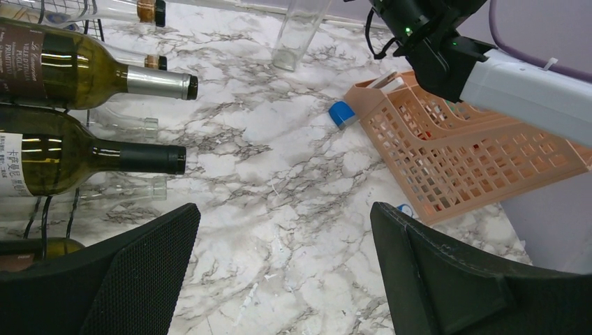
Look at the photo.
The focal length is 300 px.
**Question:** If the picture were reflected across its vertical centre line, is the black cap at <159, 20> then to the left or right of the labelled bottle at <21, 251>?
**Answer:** Left.

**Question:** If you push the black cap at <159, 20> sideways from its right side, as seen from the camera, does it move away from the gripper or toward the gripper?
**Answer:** Away from the gripper.

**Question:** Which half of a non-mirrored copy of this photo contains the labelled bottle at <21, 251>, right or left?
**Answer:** Left.

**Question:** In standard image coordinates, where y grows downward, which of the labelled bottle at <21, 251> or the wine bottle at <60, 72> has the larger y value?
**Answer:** The labelled bottle.

